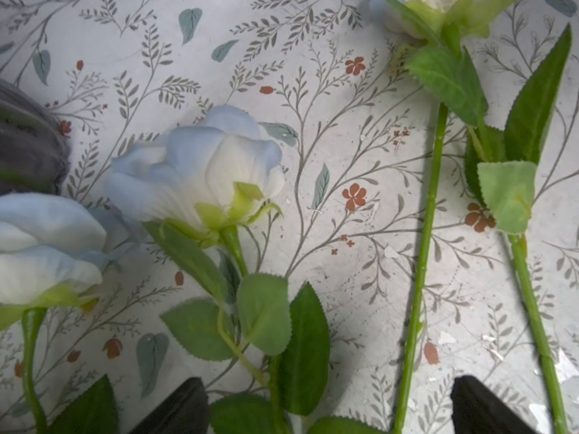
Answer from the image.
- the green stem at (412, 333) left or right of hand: right
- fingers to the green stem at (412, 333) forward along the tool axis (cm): 4.9
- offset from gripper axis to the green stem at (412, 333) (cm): right: 4.6, down: 2.6
